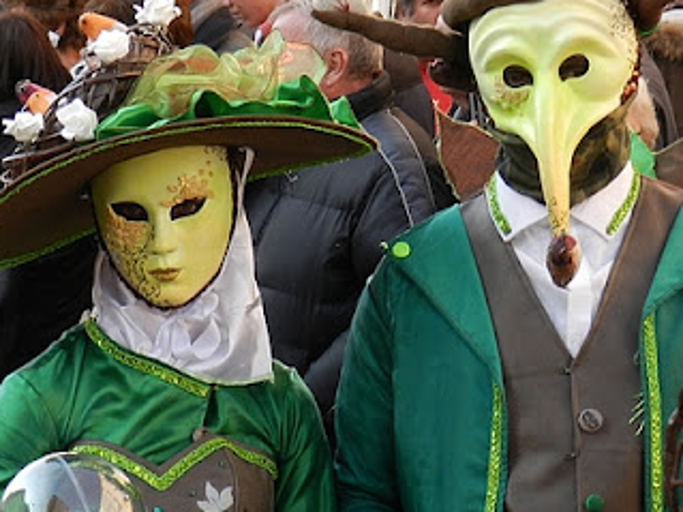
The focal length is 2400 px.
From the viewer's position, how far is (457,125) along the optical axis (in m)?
4.69

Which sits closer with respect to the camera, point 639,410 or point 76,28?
point 639,410

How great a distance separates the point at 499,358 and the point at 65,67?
3145mm

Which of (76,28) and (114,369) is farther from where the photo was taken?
(76,28)

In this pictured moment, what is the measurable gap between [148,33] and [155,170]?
0.99 feet

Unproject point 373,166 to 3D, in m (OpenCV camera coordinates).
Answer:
(0.07, -0.21, 5.61)

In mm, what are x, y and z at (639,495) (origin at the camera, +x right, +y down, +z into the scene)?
(433, 349, 3478)

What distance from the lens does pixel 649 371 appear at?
347cm

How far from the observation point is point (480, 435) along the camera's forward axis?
138 inches

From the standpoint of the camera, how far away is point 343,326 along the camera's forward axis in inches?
220

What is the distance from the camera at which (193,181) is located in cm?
377

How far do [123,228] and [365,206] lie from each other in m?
1.84

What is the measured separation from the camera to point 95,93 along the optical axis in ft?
12.6

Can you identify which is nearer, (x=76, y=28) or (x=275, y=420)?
(x=275, y=420)

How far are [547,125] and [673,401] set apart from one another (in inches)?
17.3

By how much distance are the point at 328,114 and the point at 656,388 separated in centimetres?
78

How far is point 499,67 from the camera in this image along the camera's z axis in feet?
11.6

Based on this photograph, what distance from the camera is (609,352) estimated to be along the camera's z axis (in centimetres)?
350

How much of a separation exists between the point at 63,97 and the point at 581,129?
34.5 inches

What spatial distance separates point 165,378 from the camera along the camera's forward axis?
12.4ft

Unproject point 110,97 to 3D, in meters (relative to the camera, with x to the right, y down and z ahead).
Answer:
(-0.37, -0.25, 3.85)
